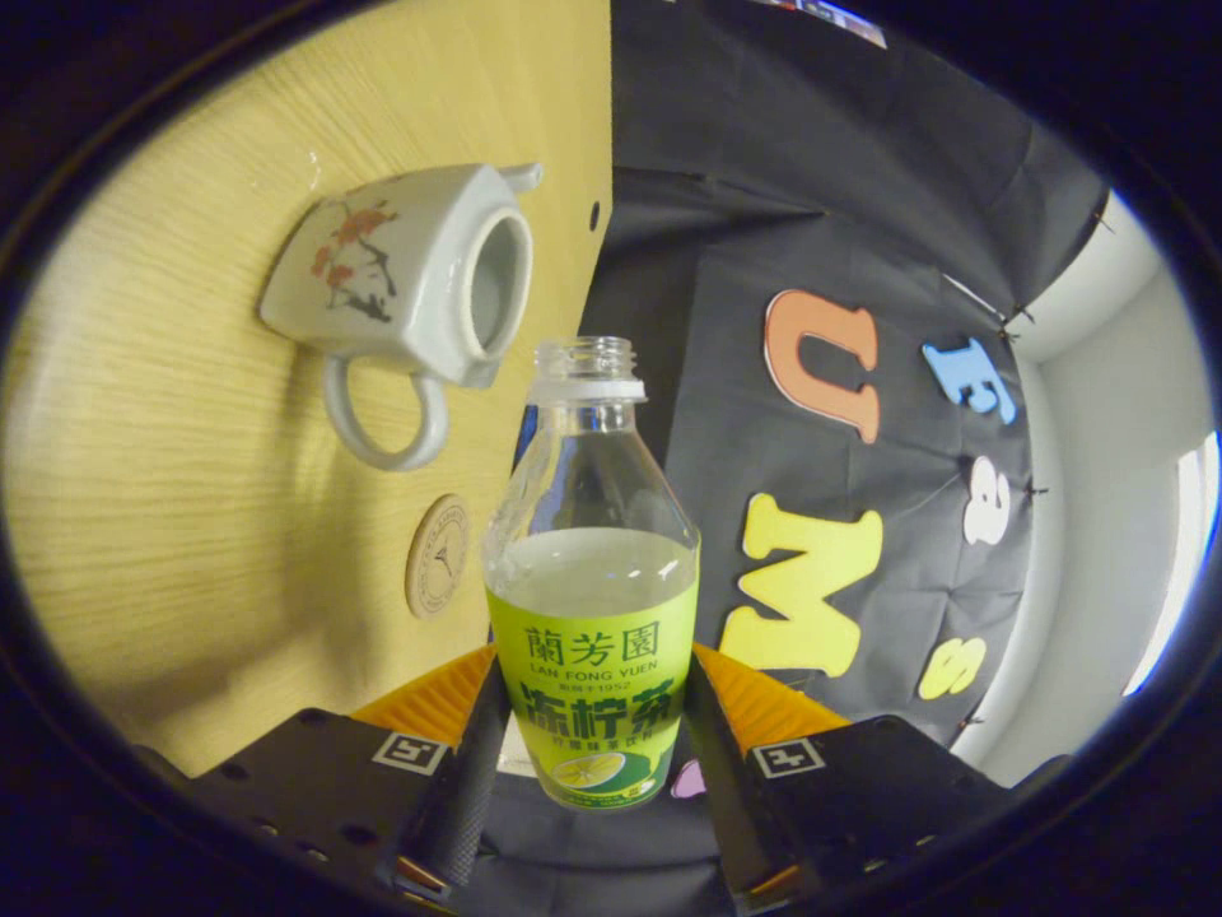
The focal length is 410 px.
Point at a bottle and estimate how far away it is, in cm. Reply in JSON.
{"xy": [592, 545], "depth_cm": 9.6}
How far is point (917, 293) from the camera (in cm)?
79.7
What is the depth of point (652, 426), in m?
0.666
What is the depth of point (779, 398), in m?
0.703
